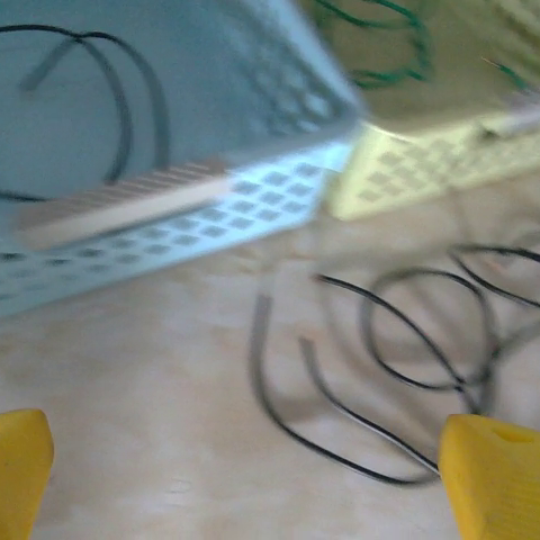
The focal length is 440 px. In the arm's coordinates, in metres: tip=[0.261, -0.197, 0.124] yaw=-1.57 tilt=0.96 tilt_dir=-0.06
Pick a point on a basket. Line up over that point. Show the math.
Basket: pixel (262, 101)
Going straight down, the gripper lands at: (218, 477)
Gap right in the picture ≈ 0.018 m
Gap up in the picture ≈ 0.209 m
Picture right, in the arm's axes = (cos(yaw), sin(yaw)) = (cos(-1.57), sin(-1.57)) = (0.001, -1.000)
Picture up, in the arm's axes = (-sin(yaw), cos(yaw)) = (1.000, 0.001)
Move = gap right × picture right + gap up × picture up = 0.018 × (0.001, -1.000) + 0.209 × (1.000, 0.001) = (0.209, -0.018) m
Target = tip + move = (0.261, -0.197) + (0.209, -0.018) = (0.470, -0.215) m
Distance to move = √(0.209² + (-0.018)²) = 0.210 m
Already lined up (within 0.02 m)? 0.210 ≥ 0.02, so no
